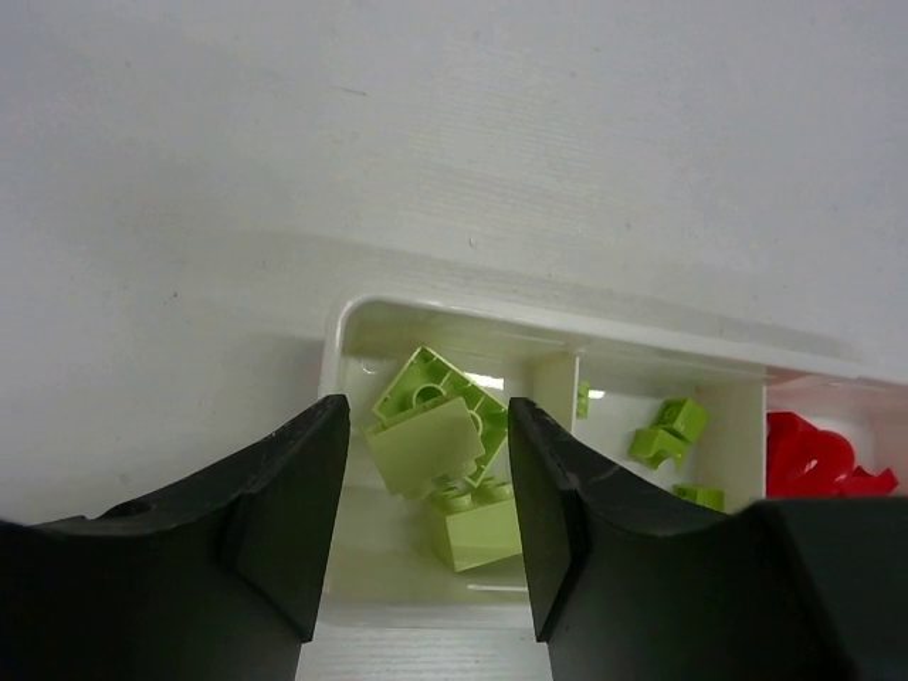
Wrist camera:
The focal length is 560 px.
Would a rightward swipe starting at the lime green brick at pixel (654, 446), as seen by the camera, head toward the green lego at pixel (474, 531)?
A: yes B: no
-> B
For a narrow frame that holds only half the photo, left or right, which half should go in so the lime green brick at pixel (654, 446) is excluded?
A: left B: right
-> A
